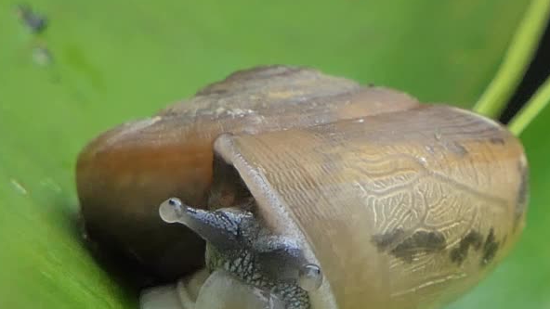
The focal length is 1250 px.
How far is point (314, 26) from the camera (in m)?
0.071
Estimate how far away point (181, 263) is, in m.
0.056
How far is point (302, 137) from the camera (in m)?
0.054
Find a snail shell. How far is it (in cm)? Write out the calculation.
Pixel: (298, 212)
Endpoints: (92, 234), (527, 191)
Apparent size = sqrt((527 - 92)^2 + (234 - 191)^2) = 437 px
Physical size ≈ 1.9 cm
Depth = focal length * physical size / apparent size = 1250 * 1.9 / 437 = 5.4 cm
